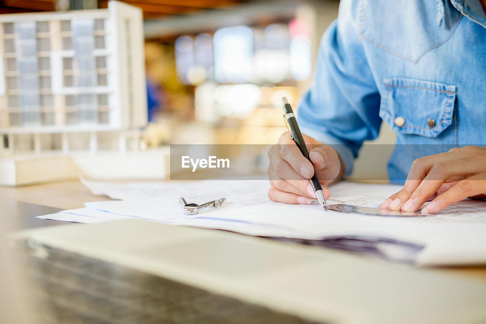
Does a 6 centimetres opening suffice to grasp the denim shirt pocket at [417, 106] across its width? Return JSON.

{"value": false}

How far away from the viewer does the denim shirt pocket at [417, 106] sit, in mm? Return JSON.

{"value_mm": 770}

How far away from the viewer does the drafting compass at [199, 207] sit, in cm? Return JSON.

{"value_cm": 60.8}

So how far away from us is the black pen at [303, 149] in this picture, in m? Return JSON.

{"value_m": 0.676}

